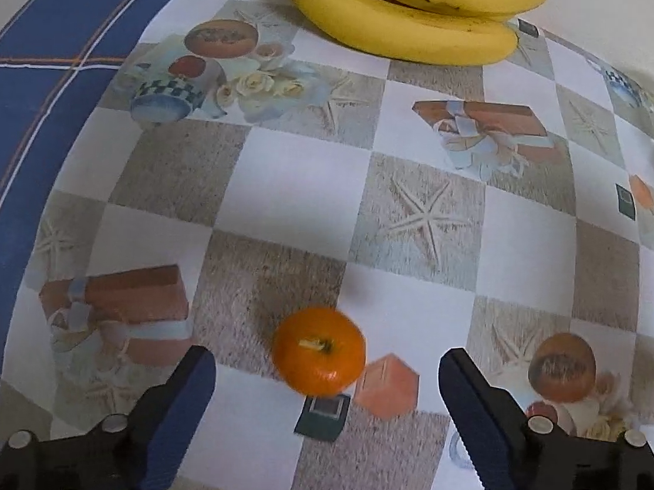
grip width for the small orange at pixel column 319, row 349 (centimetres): 3.5
